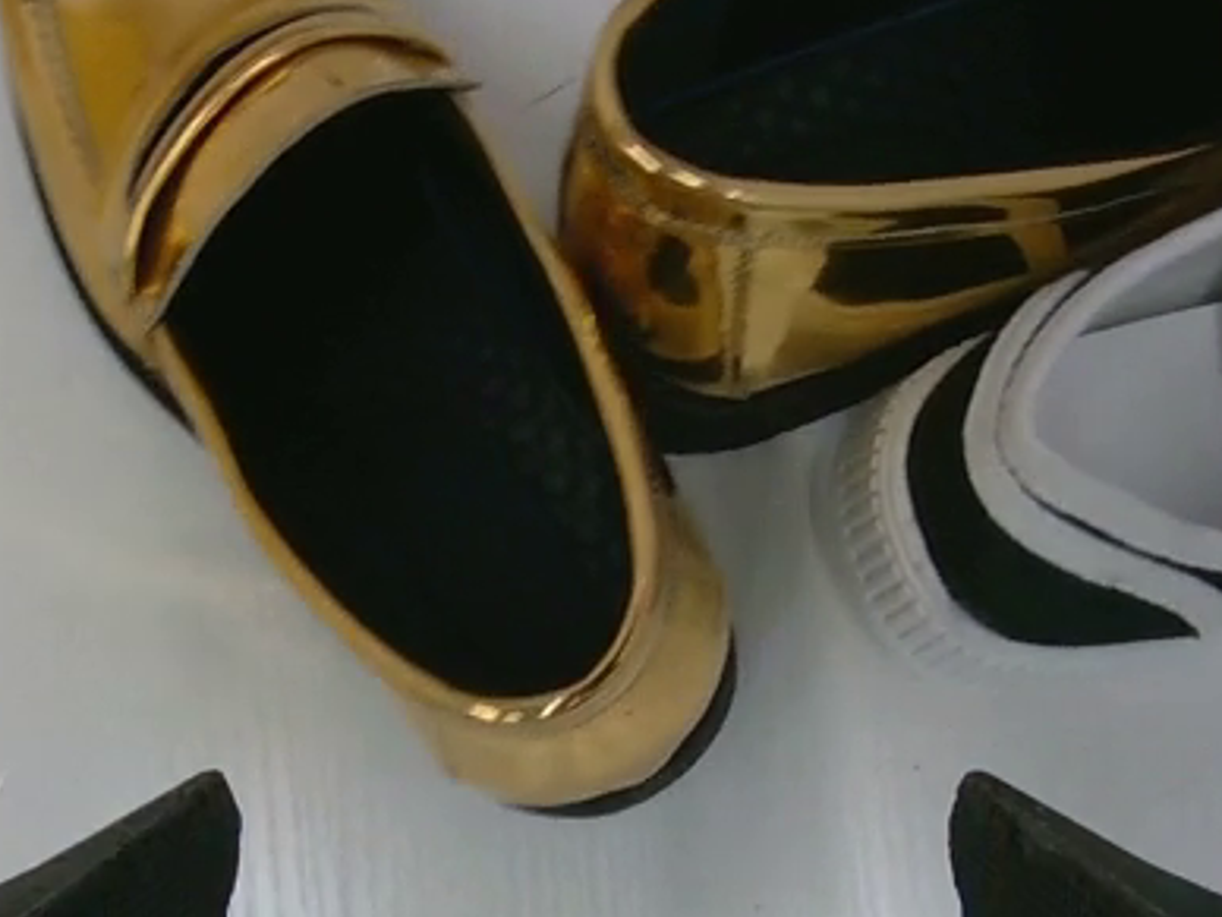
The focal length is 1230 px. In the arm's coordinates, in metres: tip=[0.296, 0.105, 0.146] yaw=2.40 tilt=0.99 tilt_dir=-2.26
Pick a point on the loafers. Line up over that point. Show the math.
Loafers: pixel (404, 408)
Spot straight below the gripper: (623, 793)
Offset right in the picture ≈ -0.036 m
Offset up in the picture ≈ 0.066 m
Picture right, in the arm's axes = (cos(yaw), sin(yaw)) = (cos(2.40), sin(2.40)) = (-0.737, 0.675)
Picture up, in the arm's axes = (-sin(yaw), cos(yaw)) = (-0.675, -0.737)
Move = offset right × picture right + offset up × picture up = -0.036 × (-0.737, 0.675) + 0.066 × (-0.675, -0.737) = (-0.018, -0.073) m
New position = tip + move = (0.296, 0.105) + (-0.018, -0.073) = (0.278, 0.032) m
Length of the move = √((-0.018)² + (-0.073)²) = 0.075 m
Lined up before the move (within 0.02 m)? 0.075 ≥ 0.02, so no
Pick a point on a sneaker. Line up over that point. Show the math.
Sneaker: pixel (1179, 471)
Spot straight below the gripper: (623, 793)
Offset right in the picture ≈ 0.113 m
Offset up in the picture ≈ 0.064 m
Picture right, in the arm's axes = (cos(yaw), sin(yaw)) = (cos(2.40), sin(2.40)) = (-0.737, 0.675)
Picture up, in the arm's axes = (-sin(yaw), cos(yaw)) = (-0.675, -0.737)
Move = offset right × picture right + offset up × picture up = 0.113 × (-0.737, 0.675) + 0.064 × (-0.675, -0.737) = (-0.126, 0.029) m
New position = tip + move = (0.296, 0.105) + (-0.126, 0.029) = (0.170, 0.134) m
Length of the move = √((-0.126)² + 0.029²) = 0.129 m
Lined up before the move (within 0.02 m)? 0.129 ≥ 0.02, so no
